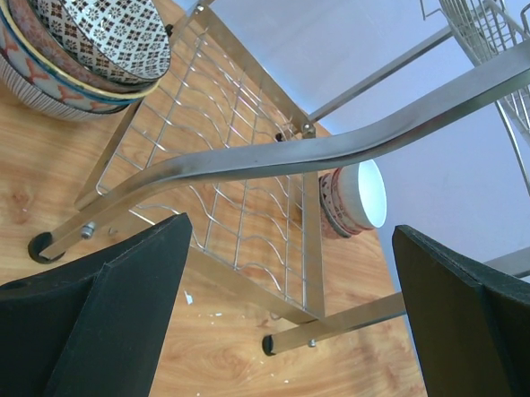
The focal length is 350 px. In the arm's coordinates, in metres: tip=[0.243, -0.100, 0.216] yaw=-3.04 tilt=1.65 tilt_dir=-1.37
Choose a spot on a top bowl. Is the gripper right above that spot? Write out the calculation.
Top bowl: pixel (100, 13)
Where the gripper would land: (51, 345)
Offset right in the image ≈ -0.121 m (measured parallel to the ground, though from here the point appears right of the landing spot)
Offset up in the image ≈ 0.222 m
Image right, in the arm's axes = (cos(yaw), sin(yaw)) = (cos(-3.04), sin(-3.04)) = (-0.995, -0.101)
Image up, in the arm's axes = (-sin(yaw), cos(yaw)) = (0.101, -0.995)
Move = offset right × image right + offset up × image up = -0.121 × (-0.995, -0.101) + 0.222 × (0.101, -0.995) = (0.143, -0.209) m
Goal = tip + move = (0.243, -0.100) + (0.143, -0.209) = (0.386, -0.309) m
Distance to move = √(0.143² + (-0.209)²) = 0.253 m
Lined up (within 0.02 m)? 0.253 ≥ 0.02, so no
